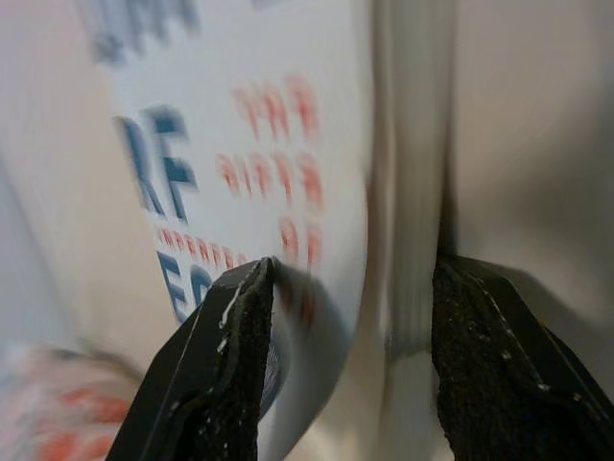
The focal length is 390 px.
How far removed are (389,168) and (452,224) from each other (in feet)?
0.076

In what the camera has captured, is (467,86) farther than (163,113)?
No

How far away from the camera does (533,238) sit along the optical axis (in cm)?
7.8

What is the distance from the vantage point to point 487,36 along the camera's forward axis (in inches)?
2.69

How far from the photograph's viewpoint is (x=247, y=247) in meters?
0.123

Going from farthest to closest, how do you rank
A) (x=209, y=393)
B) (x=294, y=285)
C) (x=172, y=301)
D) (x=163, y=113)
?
(x=172, y=301), (x=163, y=113), (x=294, y=285), (x=209, y=393)

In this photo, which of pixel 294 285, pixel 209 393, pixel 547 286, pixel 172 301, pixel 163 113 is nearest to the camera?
pixel 209 393

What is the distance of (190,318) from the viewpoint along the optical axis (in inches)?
2.93

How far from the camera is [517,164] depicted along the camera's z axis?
0.075 m

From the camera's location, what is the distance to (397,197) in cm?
8.0

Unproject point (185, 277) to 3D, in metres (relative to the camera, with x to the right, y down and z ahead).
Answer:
(-0.055, 0.019, 0.172)

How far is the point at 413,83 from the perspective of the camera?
0.073m

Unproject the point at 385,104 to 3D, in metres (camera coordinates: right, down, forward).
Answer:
(0.014, -0.024, 0.073)

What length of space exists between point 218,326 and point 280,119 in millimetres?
49

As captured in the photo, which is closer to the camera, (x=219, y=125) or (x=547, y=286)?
(x=547, y=286)

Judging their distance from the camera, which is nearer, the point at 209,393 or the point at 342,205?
the point at 209,393

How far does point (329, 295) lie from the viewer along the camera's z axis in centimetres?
9.5

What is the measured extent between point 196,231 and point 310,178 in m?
0.074

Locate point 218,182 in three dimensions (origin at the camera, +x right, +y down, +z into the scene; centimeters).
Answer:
(-2.9, -1.6, 12.4)

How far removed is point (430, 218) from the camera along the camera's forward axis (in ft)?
0.279

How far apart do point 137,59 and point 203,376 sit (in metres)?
0.111
